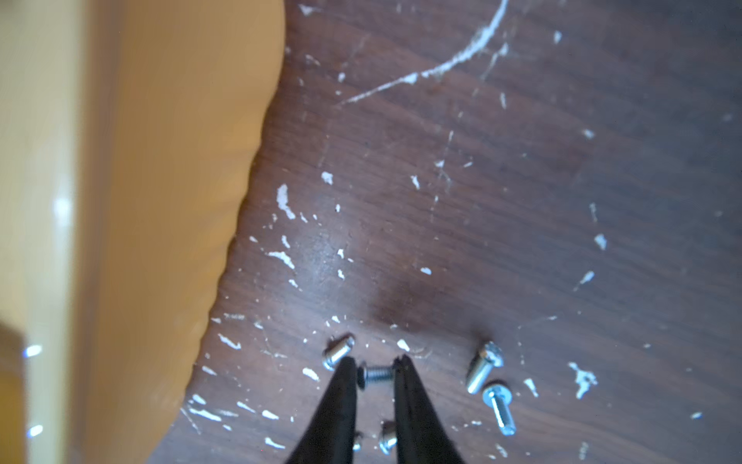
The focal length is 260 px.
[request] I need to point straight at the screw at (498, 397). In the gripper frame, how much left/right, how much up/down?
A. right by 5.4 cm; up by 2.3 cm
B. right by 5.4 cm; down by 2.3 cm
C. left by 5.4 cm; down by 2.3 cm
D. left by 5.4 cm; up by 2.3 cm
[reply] B. right by 5.4 cm; down by 2.3 cm
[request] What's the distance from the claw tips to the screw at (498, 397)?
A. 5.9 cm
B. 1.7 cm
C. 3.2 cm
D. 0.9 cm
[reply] A. 5.9 cm
